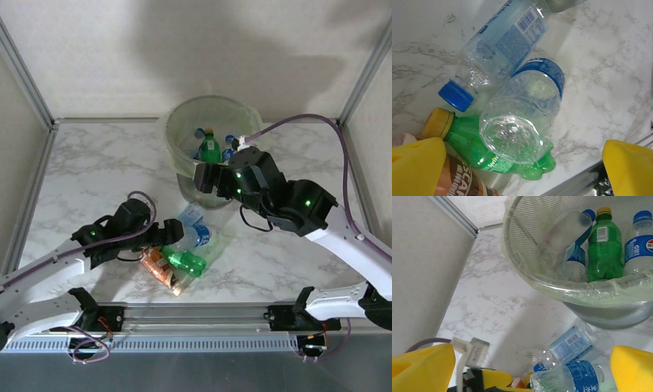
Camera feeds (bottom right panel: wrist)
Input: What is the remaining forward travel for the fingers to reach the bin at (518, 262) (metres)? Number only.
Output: 0.15
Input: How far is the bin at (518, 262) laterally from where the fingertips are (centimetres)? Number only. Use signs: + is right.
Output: -2
